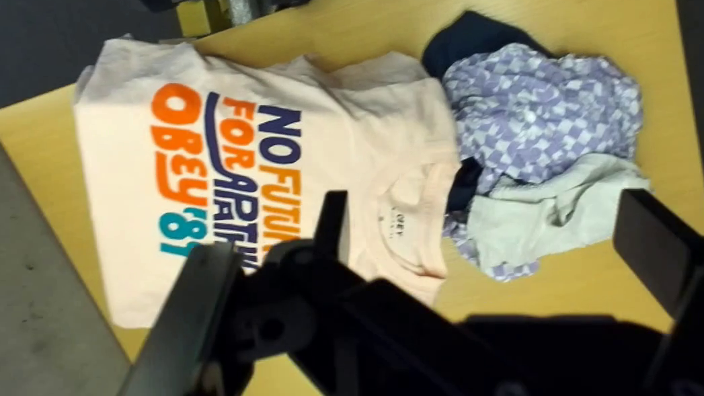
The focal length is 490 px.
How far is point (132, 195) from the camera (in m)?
0.530
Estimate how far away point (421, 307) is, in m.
0.091
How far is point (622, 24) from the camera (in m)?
0.605
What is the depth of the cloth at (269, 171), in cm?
52.0
